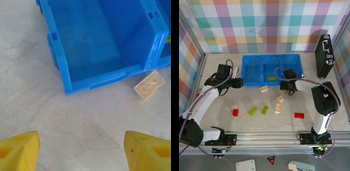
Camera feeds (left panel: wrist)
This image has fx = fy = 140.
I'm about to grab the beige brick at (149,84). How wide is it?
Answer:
31 millimetres
